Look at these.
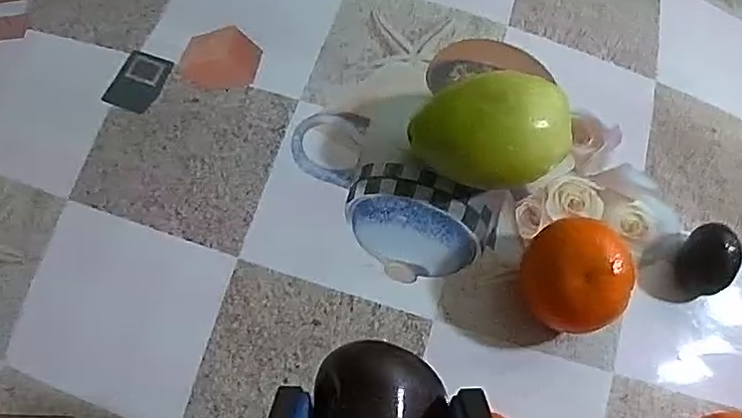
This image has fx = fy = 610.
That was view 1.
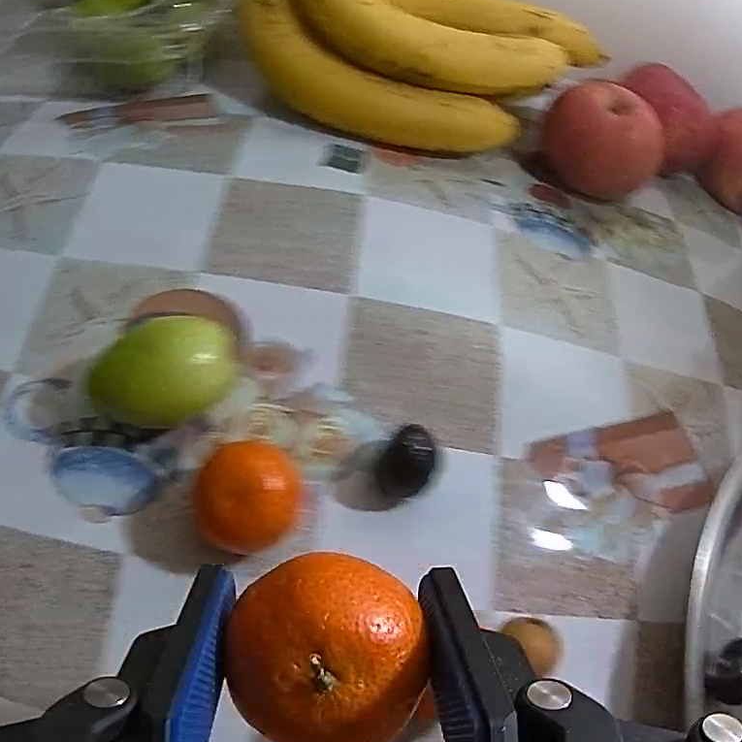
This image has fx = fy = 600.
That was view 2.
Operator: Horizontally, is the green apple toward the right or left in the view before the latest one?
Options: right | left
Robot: right
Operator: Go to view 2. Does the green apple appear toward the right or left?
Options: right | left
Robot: left
